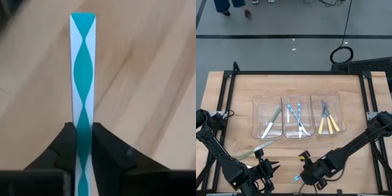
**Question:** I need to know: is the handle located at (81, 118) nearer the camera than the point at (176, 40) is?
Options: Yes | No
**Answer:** Yes

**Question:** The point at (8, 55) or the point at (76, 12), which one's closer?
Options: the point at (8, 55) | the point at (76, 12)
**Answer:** the point at (8, 55)

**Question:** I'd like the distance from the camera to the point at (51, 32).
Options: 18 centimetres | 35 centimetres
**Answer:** 18 centimetres

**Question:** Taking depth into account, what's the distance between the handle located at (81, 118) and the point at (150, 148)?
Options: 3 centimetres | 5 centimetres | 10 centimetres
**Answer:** 10 centimetres

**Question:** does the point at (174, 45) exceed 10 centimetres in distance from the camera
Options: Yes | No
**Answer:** Yes

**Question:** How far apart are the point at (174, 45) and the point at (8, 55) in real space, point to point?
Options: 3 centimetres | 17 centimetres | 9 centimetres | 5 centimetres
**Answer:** 17 centimetres

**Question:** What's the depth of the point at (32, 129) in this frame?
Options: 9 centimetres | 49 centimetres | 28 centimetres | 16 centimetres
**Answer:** 16 centimetres

